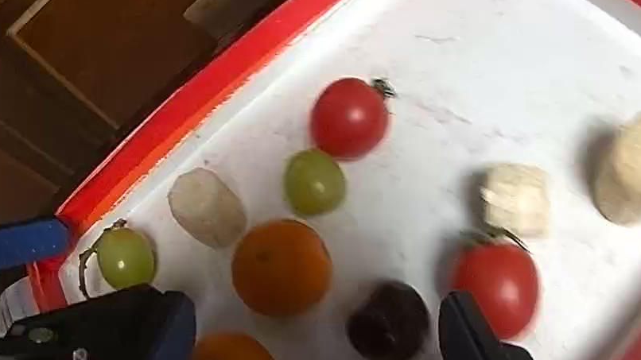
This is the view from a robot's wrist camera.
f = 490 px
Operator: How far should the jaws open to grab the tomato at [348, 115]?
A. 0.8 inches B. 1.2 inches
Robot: B
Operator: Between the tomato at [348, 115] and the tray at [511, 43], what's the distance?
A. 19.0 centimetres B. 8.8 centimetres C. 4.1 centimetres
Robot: B
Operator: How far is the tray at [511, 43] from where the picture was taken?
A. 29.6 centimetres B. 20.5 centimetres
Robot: B
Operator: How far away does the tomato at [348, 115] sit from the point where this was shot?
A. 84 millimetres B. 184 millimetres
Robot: B
